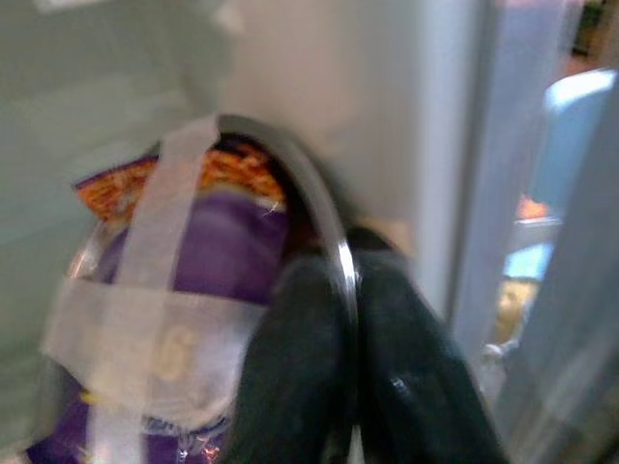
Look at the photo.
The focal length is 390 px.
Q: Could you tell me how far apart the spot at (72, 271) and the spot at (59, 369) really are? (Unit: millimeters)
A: Best guess: 53 mm.
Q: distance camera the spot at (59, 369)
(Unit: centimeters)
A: Close to 16.6 cm.
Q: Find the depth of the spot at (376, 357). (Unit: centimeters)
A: Depth: 6.1 cm.
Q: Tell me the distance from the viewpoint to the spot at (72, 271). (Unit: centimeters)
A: 19.8 cm.
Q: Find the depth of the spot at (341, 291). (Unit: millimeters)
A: Roughly 75 mm from the viewpoint.
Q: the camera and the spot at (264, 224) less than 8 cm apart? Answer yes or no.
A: no
